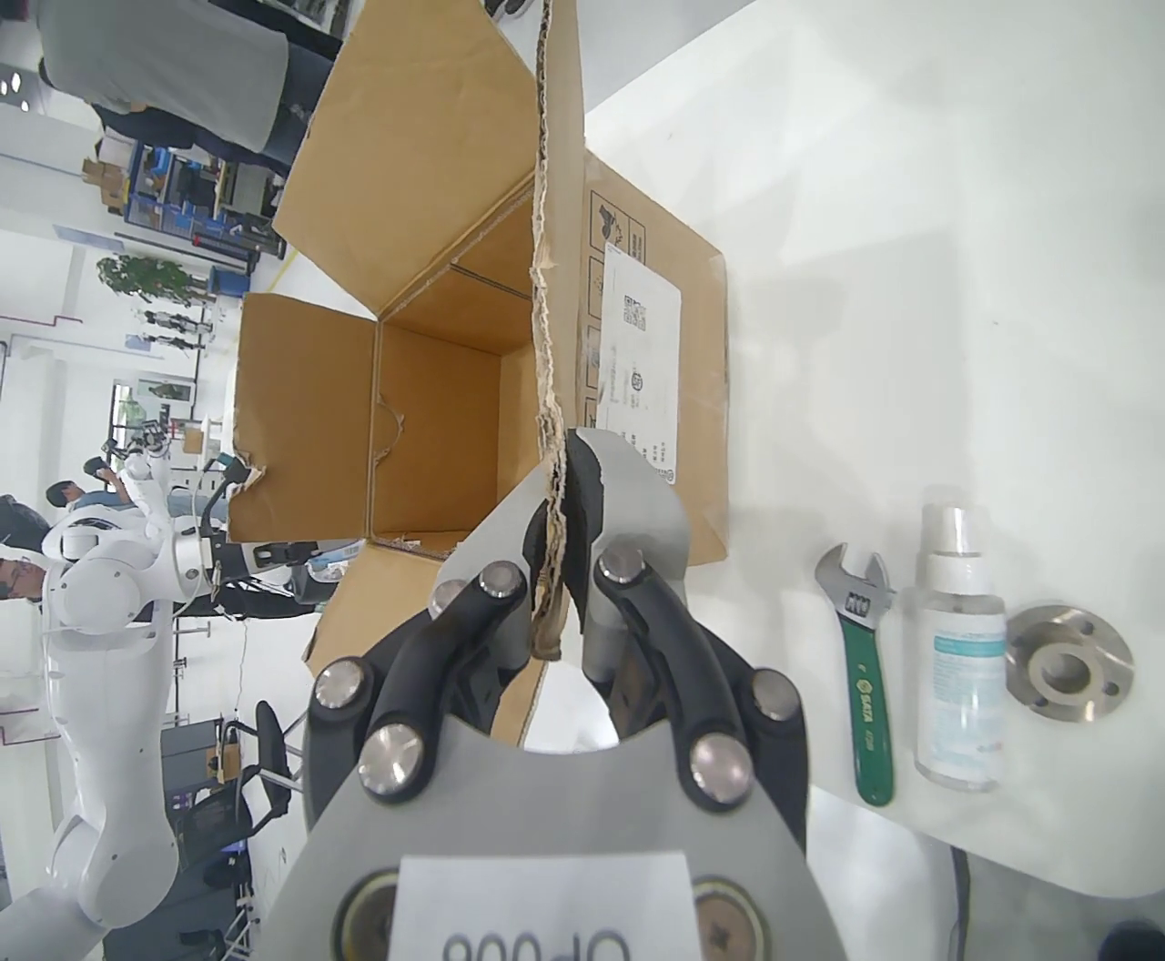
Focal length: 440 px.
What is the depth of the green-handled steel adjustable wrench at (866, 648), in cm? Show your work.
Real size ≈ 12.3 cm
Edge pixels: (852, 574), (893, 784)
Size in pixels = sqrt((893 - 852)^2 + (784 - 574)^2) = 214 px
Depth = focal length * real size / size in pixels = 440 * 12.3 / 214 = 25.3 cm
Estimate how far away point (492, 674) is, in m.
0.085
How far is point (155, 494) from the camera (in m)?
1.711
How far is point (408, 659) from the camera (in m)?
0.071
